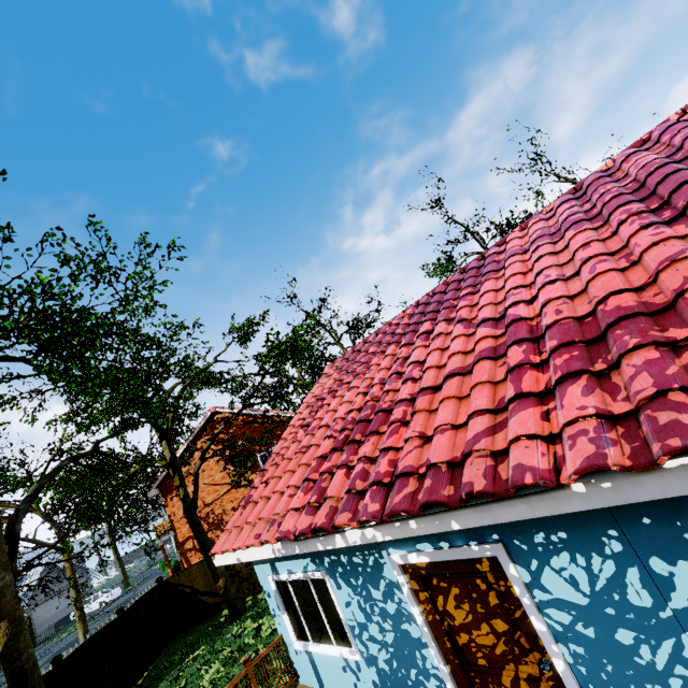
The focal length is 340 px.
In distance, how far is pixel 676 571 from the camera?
278 cm

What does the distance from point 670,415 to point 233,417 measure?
15306 millimetres

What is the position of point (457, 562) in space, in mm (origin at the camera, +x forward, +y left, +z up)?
(4113, -1356, -2616)

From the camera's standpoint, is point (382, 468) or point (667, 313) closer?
point (667, 313)

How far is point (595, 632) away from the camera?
10.6 ft

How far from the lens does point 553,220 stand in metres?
6.48

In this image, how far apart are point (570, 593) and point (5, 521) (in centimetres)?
1134

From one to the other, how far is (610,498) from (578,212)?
195 inches

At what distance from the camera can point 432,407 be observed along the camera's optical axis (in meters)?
4.80

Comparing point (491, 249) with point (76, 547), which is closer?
point (491, 249)

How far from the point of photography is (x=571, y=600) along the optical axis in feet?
10.9

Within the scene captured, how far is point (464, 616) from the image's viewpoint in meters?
4.19

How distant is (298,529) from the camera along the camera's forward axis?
5020mm

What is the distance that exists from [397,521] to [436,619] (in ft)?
5.91

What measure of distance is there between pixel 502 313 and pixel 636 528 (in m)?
3.08

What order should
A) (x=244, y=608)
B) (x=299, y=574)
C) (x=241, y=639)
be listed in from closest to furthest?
(x=299, y=574), (x=241, y=639), (x=244, y=608)

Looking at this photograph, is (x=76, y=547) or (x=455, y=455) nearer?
(x=455, y=455)

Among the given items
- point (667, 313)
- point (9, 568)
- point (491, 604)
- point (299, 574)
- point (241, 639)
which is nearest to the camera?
point (667, 313)

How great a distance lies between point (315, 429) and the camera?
792 centimetres

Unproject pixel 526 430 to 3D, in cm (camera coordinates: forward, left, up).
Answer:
(314, -166, -79)

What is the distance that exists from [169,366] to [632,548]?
15331 mm

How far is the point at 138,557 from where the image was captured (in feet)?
230

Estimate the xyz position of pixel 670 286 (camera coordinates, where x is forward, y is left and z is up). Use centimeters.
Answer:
(311, -295, 52)
